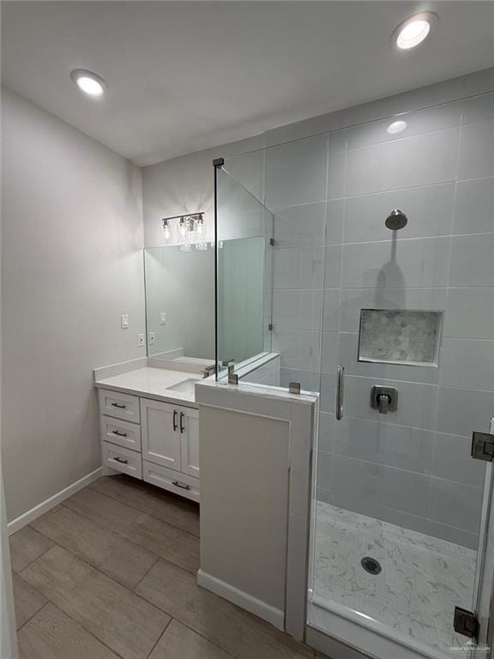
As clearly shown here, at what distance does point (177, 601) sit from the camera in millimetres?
1288

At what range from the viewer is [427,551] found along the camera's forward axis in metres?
1.57

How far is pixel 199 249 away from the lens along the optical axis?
231 centimetres

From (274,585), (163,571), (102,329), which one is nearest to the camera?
(274,585)

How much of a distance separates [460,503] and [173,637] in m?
1.64

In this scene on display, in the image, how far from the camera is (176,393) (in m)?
1.87

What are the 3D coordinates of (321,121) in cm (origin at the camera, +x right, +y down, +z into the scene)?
(49, -137, 178)

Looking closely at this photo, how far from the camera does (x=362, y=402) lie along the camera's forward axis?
178 centimetres

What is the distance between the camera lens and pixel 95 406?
2.14 meters

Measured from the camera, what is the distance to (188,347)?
2.43 metres

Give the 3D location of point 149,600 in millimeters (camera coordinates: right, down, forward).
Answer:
(-466, 1294, 1288)

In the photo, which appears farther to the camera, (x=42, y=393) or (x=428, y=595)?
(x=42, y=393)

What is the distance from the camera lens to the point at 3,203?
153 cm

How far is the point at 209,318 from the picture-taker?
2.29 m

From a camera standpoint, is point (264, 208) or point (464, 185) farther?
point (264, 208)

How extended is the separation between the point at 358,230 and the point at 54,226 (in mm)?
1976

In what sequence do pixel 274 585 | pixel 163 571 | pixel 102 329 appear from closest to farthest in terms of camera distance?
pixel 274 585 → pixel 163 571 → pixel 102 329

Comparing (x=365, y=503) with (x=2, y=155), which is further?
(x=365, y=503)

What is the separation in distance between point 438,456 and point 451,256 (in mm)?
1161

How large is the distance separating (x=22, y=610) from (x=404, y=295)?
2.52m

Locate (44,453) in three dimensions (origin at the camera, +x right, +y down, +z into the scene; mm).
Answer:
(-1359, 830, 1804)

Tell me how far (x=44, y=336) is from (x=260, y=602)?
1.91 meters

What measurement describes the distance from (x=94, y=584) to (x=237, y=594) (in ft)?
2.38
